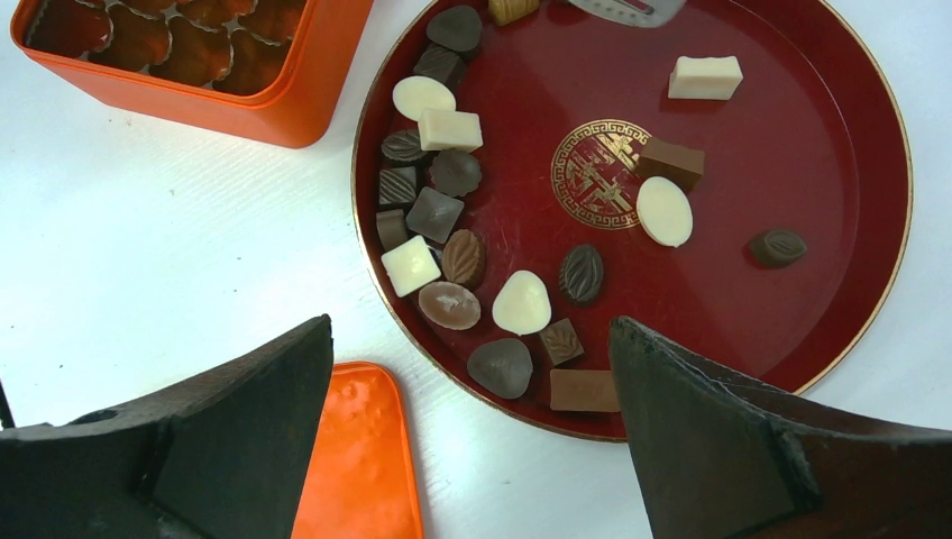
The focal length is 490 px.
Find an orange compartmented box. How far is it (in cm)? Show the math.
Location: (229, 66)
Edge pixels: (56, 73), (346, 73)
Apparent size = 346 - 56 = 290 px
Real size ≈ 17.4 cm
Distance from the camera = focal length · real size / apparent size = 490 · 17.4 / 290 = 29.4 cm
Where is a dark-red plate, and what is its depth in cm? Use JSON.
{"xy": [564, 89], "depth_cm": 30.3}
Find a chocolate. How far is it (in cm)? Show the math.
Location: (501, 359)
Edge pixels: (478, 348), (527, 381)
Apparent size = √((527 - 478)² + (381 - 348)²) = 59 px
Real size ≈ 3.1 cm
Distance from the camera = focal length · real size / apparent size = 490 · 3.1 / 59 = 25.7 cm
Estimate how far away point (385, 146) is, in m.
0.29
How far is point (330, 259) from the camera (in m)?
0.30
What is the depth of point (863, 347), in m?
0.26
